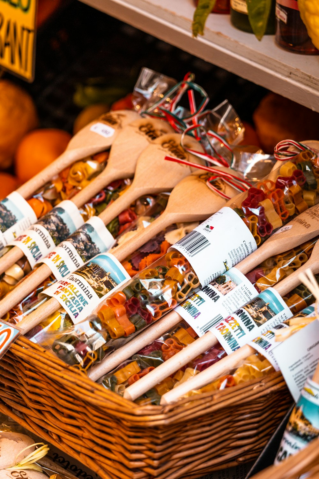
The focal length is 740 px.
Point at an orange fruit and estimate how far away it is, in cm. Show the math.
Location: (39, 151)
Endpoints: (15, 172), (63, 130)
Span in the image = √((63 − 15)² + (172 − 130)²) = 64 px
Real span ≈ 8.8 cm
Distance = focal length × real span ÷ span in the image = 740 × 8.8 ÷ 64 = 101.8 cm
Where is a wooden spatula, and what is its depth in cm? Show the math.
Location: (82, 147)
Endpoints: (20, 194), (133, 110)
Span in the image = √((133 − 20)² + (194 − 110)²) = 141 px
Real span ≈ 16.5 cm
Distance = focal length × real span ÷ span in the image = 740 × 16.5 ÷ 141 = 86.6 cm
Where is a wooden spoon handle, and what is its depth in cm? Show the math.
Location: (170, 366)
Endpoints: (124, 397), (214, 336)
Span in the image = √((214 − 124)² + (397 − 336)²) = 109 px
Real span ≈ 9.8 cm
Distance = focal length × real span ÷ span in the image = 740 × 9.8 ÷ 109 = 66.5 cm
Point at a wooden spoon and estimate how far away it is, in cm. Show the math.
Location: (54, 303)
Endpoints: (20, 323), (228, 186)
Span in the image = √((228 − 20)² + (323 − 186)²) = 249 px
Real span ≈ 24.0 cm
Distance = focal length × real span ÷ span in the image = 740 × 24.0 ÷ 249 = 71.3 cm
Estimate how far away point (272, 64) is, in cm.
75.9
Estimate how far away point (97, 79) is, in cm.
110.7
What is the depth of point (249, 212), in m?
0.725
